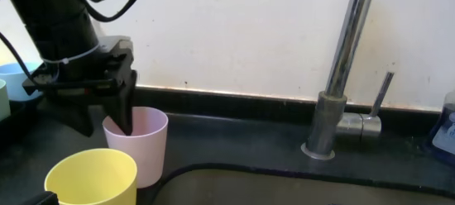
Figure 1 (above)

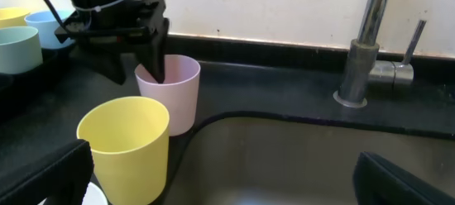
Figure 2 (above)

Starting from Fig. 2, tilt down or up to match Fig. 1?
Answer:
Up.
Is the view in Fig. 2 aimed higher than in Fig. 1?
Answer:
No.
